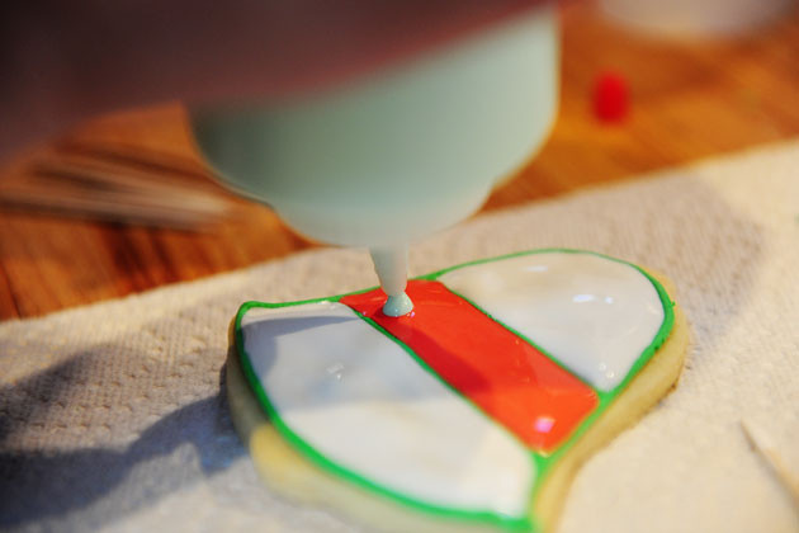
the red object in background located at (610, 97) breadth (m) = 0.010
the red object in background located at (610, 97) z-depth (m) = 0.345
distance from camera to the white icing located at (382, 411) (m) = 0.203
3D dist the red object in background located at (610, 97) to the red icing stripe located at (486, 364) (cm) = 15.4
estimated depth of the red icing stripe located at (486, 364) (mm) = 212
